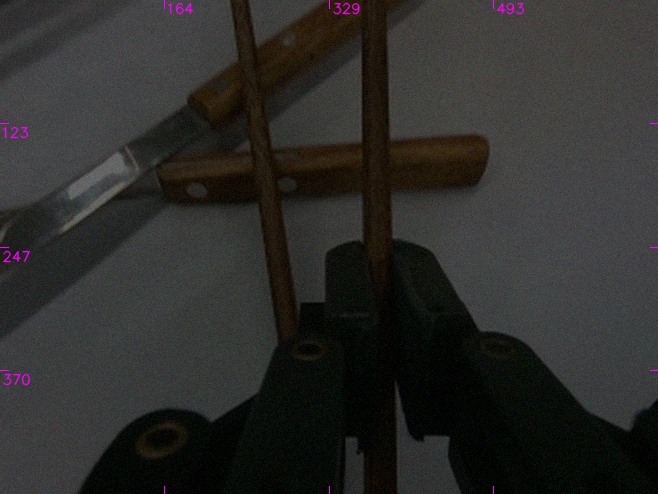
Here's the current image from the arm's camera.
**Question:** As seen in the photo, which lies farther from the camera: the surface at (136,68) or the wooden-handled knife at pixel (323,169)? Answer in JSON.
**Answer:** {"value": "surface at (136,68)"}

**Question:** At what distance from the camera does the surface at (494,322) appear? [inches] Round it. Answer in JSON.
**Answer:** {"value_in": 5}

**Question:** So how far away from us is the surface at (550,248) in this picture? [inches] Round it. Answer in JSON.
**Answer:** {"value_in": 6}

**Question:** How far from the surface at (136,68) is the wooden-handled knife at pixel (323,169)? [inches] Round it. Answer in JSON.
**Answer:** {"value_in": 3}

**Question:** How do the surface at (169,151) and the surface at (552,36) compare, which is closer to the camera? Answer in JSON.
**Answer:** {"value": "surface at (169,151)"}

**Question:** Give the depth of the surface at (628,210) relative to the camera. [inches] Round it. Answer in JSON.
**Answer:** {"value_in": 6}

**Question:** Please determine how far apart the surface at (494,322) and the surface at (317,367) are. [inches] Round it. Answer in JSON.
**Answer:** {"value_in": 3}

